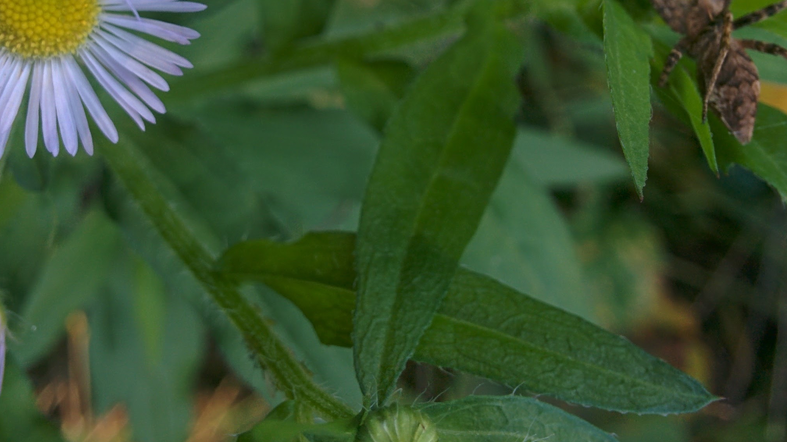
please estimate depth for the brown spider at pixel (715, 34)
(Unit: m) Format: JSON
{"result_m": 0.072}
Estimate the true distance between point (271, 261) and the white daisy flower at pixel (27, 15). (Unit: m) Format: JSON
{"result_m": 0.021}
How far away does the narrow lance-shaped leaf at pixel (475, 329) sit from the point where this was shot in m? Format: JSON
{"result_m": 0.071}
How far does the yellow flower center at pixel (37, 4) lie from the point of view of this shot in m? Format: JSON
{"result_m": 0.076}
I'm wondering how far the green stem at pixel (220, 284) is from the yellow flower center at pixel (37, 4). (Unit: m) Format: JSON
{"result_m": 0.020}
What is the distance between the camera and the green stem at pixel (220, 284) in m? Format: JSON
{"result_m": 0.076}
